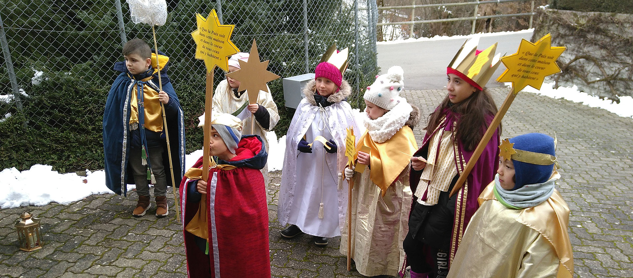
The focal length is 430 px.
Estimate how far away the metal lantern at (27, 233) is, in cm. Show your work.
Edges: (26, 211), (30, 251)
Physical size: about 35.3 cm
Apparent size = sqrt((30 - 26)^2 + (251 - 211)^2) = 40 px
Distance = focal length * physical size / apparent size = 430 * 35.3 / 40 = 379.5 cm
